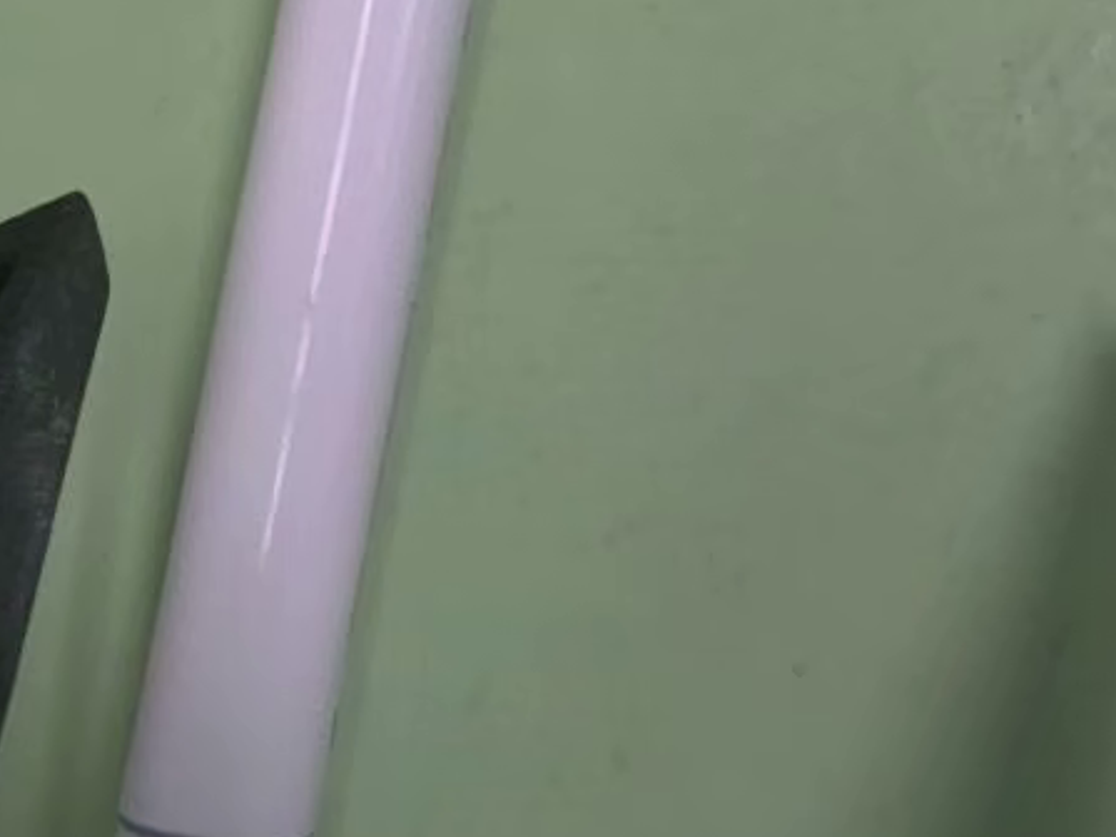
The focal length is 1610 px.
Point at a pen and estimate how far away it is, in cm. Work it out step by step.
Position in the image: (345, 247)
Edges: (217, 308), (405, 344)
Span in the image = sqrt((405 - 217)^2 + (344 - 308)^2) = 191 px
Actual span ≈ 1.6 cm
Distance = focal length * actual span / span in the image = 1610 * 1.6 / 191 = 13.5 cm
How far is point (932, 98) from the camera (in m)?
0.148
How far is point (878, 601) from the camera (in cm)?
14.5
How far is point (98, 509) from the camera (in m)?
0.146
